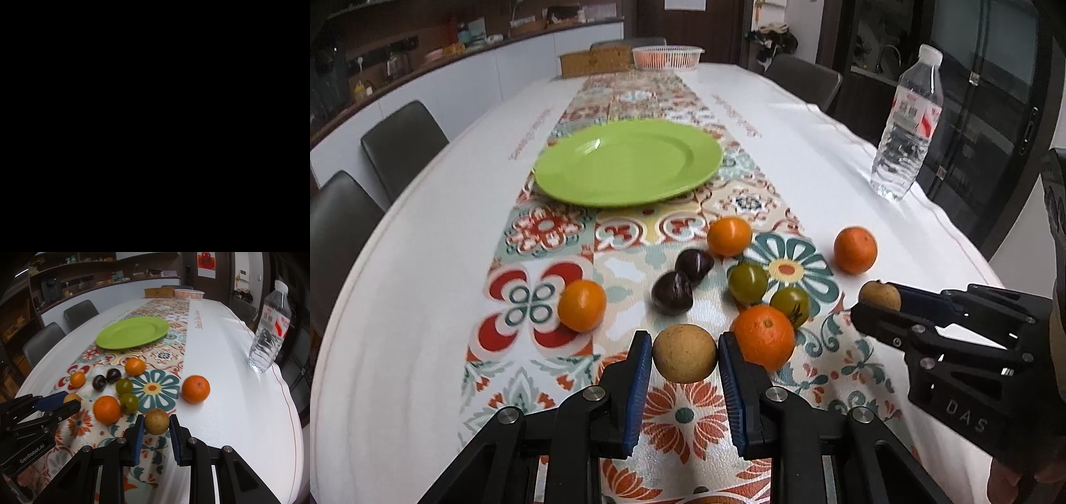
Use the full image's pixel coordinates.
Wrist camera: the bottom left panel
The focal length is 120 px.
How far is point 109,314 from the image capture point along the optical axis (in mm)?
576

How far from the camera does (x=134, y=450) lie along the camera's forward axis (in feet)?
0.223

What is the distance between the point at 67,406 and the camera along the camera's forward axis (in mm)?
111

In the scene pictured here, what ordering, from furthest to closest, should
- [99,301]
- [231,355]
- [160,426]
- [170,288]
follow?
[99,301] > [170,288] > [231,355] > [160,426]

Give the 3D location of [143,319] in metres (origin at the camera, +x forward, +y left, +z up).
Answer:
(0.374, 0.047, 0.233)

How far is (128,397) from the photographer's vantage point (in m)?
0.153

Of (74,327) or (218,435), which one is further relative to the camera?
(74,327)

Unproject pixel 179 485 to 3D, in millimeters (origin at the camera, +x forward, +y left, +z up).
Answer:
(98, -26, -114)

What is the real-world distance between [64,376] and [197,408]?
309 millimetres

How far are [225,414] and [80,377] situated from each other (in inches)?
10.21

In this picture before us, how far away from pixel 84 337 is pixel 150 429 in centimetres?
45.2

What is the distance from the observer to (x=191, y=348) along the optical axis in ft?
0.866

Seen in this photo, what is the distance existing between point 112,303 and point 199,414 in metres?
1.793

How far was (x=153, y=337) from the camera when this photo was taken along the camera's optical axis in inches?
10.29

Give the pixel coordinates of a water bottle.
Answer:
[270,337]

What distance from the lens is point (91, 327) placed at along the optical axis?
455 millimetres

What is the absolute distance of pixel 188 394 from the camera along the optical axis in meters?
0.156

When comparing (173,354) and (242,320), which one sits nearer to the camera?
(173,354)
